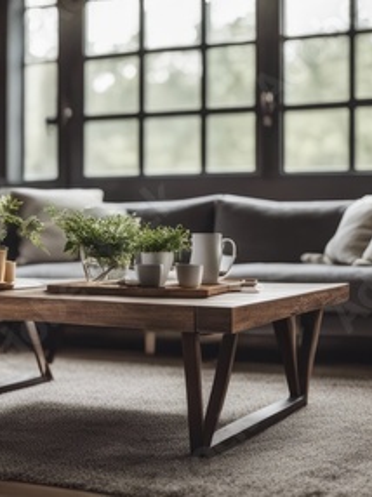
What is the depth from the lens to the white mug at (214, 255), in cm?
280.7
